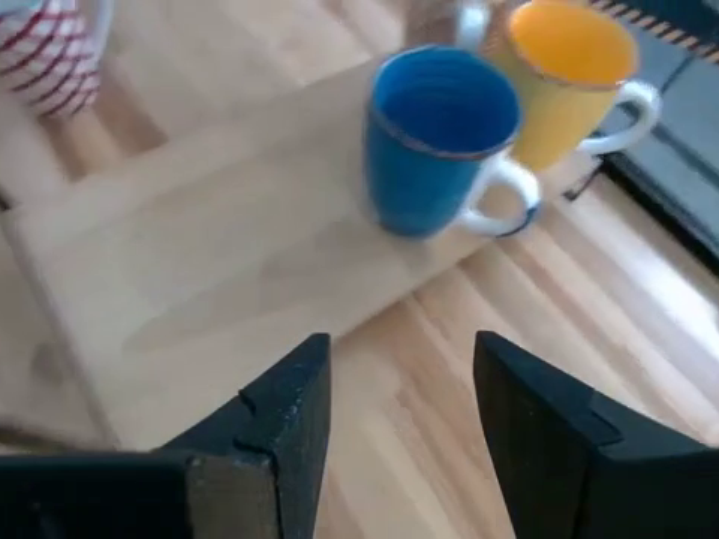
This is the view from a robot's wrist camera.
Depth to pixel (650, 360), please. I need it in centimetres. Format: JSON
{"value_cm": 36.9}
Depth to pixel (282, 346), please. I need it in centimetres. Format: JSON
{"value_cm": 30.0}
Depth to pixel (551, 300), please. I need it in centimetres. Format: JSON
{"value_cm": 38.6}
